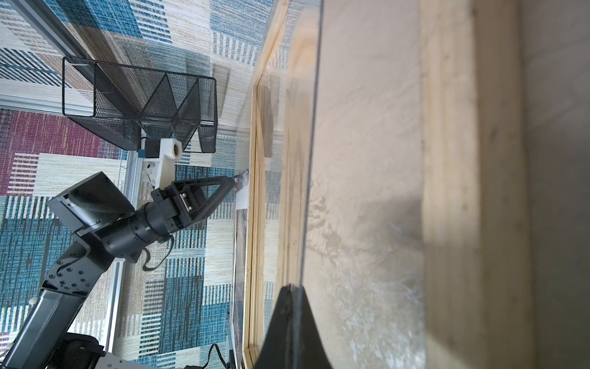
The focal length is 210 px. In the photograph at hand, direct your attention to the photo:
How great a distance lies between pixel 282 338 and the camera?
65 millimetres

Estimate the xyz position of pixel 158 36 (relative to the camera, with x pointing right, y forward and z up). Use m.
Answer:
(-0.304, 0.473, 0.312)

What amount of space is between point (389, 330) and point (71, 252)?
427 mm

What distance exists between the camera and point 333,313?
138 mm

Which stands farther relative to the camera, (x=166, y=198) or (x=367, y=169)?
(x=166, y=198)

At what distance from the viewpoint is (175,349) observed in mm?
793

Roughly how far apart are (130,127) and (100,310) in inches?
24.08

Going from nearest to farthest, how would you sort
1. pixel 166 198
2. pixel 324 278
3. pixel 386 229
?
pixel 386 229, pixel 324 278, pixel 166 198

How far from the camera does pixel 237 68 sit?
0.560 metres

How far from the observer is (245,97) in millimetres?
690

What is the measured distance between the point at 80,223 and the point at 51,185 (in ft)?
2.294

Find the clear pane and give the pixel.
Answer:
[287,191]

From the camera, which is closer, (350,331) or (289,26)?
(350,331)

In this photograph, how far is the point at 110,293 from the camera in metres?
0.736

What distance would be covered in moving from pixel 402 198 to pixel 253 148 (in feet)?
1.027

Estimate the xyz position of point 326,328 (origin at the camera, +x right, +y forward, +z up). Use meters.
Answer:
(0.025, 0.145, -0.096)

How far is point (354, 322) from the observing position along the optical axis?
118mm

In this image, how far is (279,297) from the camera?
85 millimetres
